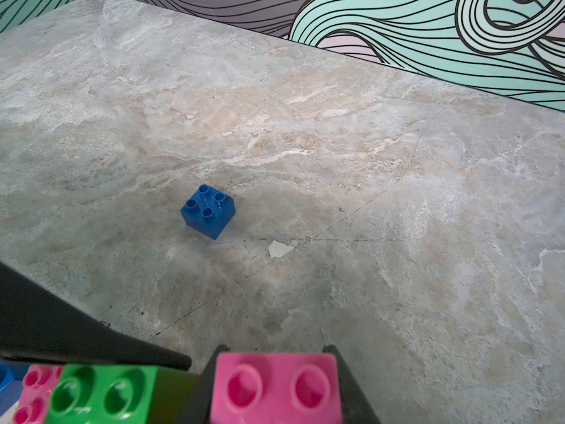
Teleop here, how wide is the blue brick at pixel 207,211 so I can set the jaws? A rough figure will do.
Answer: Probably around 4 centimeters.
